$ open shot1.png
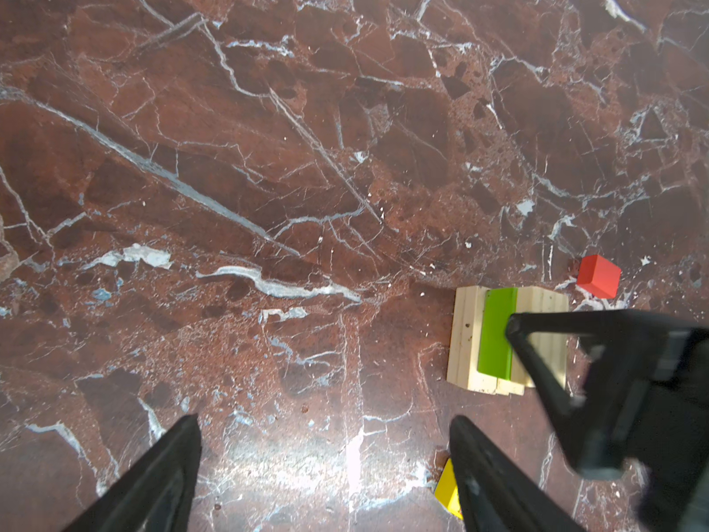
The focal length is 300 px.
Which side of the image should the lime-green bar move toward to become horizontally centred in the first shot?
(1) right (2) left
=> 2
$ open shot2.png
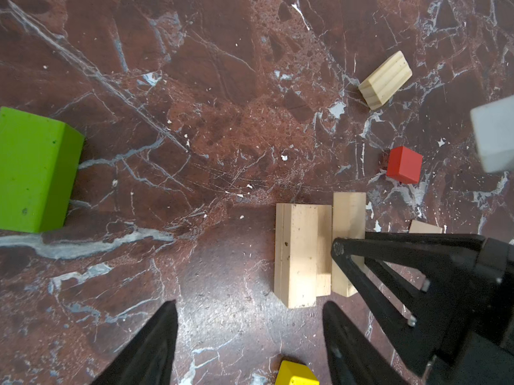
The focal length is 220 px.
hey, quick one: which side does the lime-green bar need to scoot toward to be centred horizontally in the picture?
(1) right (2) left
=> 1
